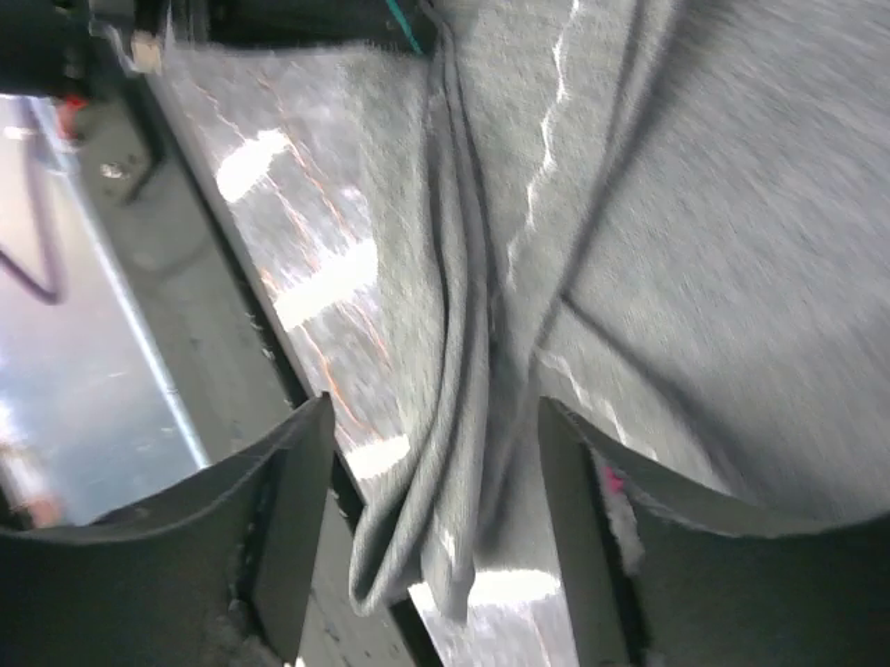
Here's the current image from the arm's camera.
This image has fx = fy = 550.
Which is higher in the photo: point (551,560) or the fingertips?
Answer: The fingertips
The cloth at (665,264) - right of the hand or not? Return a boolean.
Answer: True
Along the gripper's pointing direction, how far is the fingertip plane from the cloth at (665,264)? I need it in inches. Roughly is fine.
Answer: 2
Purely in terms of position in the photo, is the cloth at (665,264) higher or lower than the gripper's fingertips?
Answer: Higher
